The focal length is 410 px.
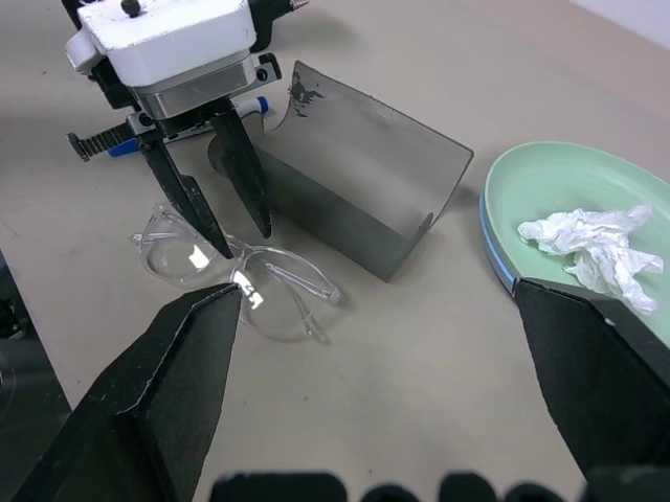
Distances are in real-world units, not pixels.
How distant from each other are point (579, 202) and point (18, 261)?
35.7cm

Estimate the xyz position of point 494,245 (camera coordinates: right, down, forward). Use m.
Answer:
(0.099, -0.004, 0.248)

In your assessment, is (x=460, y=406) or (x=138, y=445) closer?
(x=138, y=445)

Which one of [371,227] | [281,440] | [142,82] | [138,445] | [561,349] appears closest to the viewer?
[138,445]

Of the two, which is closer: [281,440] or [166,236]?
[281,440]

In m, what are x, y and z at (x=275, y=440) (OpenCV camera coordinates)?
(-0.024, 0.085, 0.185)

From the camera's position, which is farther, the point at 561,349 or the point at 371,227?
the point at 371,227

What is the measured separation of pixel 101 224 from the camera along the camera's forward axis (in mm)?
238

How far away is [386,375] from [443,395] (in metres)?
0.030

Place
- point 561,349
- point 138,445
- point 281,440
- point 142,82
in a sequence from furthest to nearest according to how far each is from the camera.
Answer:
point 281,440
point 142,82
point 561,349
point 138,445

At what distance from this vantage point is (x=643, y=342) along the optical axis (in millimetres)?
65

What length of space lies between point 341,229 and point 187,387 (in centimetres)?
17.9

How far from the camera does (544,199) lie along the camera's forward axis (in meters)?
0.289

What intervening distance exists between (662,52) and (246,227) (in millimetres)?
546

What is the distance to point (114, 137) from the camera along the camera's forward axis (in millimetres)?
193

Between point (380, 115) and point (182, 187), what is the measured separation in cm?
13.8

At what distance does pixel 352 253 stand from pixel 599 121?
29.4 cm

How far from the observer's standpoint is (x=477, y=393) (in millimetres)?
208

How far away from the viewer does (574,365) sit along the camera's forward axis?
7.7 centimetres

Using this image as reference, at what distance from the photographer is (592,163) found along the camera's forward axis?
31.0 centimetres

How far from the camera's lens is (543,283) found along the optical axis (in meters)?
0.090

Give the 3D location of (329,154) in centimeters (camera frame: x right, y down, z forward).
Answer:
(0.0, -6.8, 28.6)

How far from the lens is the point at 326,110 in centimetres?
28.2
